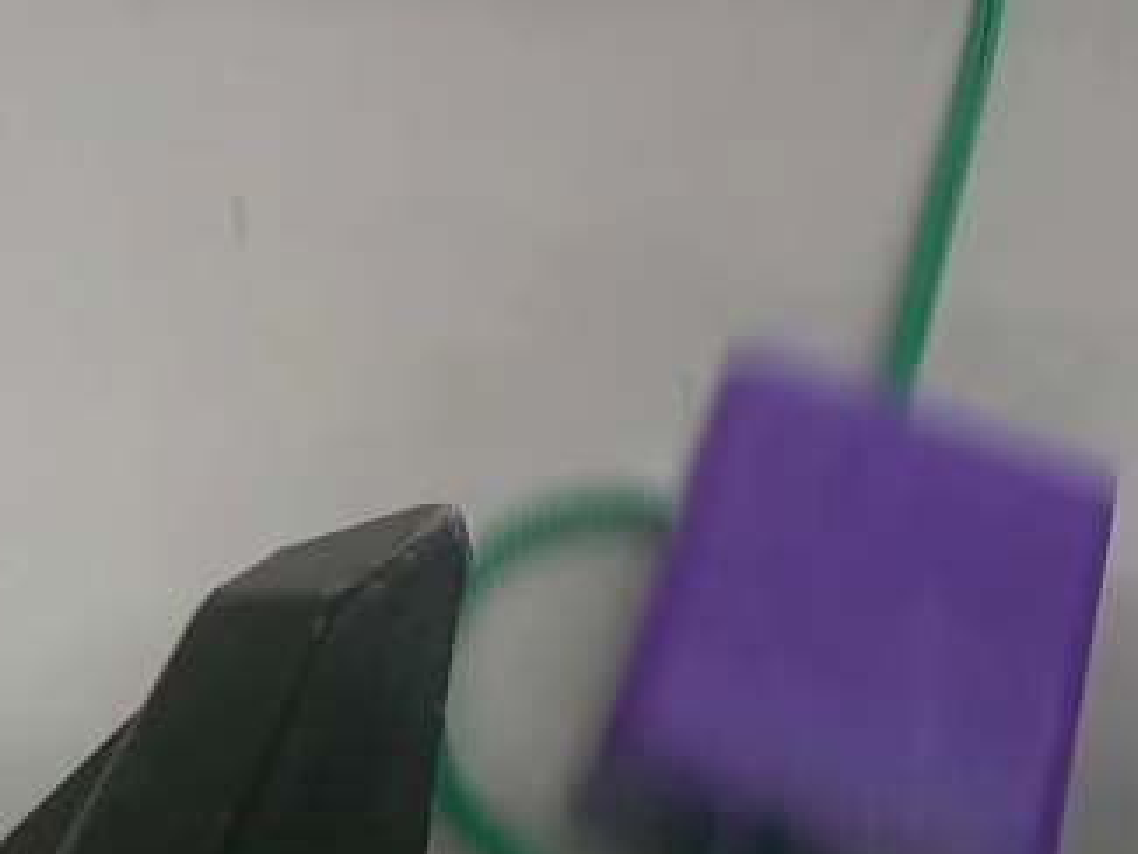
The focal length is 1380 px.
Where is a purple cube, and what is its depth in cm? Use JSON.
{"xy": [856, 673], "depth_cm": 9.1}
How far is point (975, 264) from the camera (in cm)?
13.3
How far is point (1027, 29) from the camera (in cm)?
14.6
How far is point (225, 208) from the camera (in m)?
0.132
